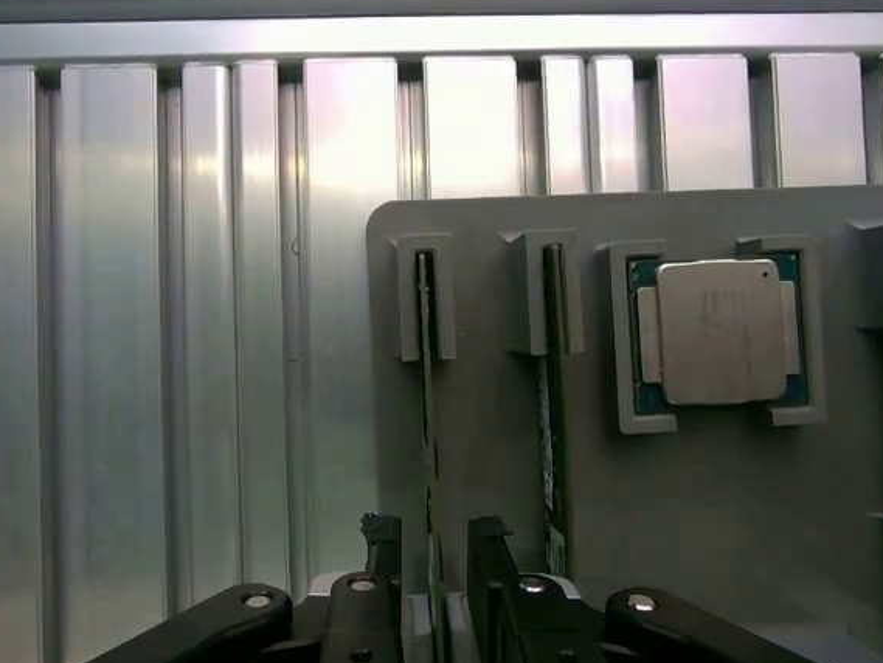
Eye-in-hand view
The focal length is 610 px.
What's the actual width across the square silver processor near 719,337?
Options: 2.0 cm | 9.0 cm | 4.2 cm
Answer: 4.2 cm
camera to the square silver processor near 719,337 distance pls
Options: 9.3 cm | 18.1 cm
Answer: 18.1 cm
